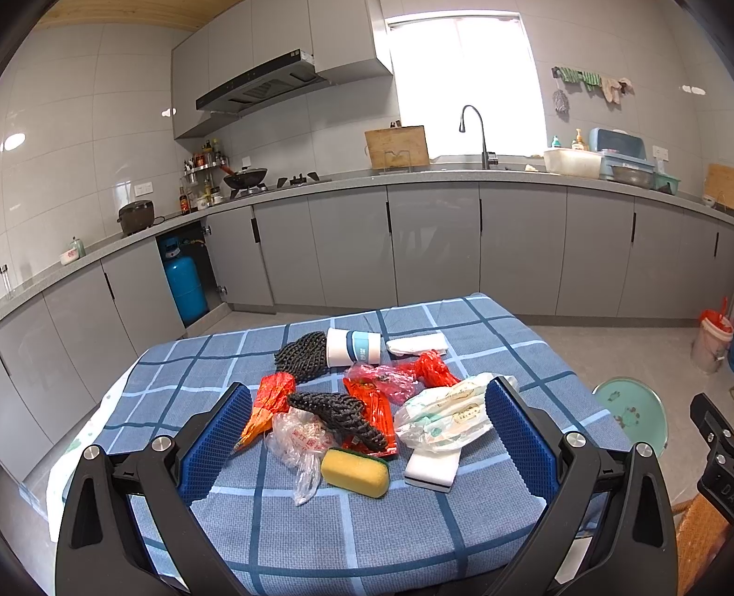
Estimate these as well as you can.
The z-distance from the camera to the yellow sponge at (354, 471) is 25 cm.
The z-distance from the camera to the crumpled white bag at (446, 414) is 31 cm.
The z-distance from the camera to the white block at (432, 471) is 26 cm.
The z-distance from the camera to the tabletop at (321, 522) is 24 cm.
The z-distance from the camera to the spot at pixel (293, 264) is 166 cm.
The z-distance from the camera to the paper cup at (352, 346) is 47 cm.
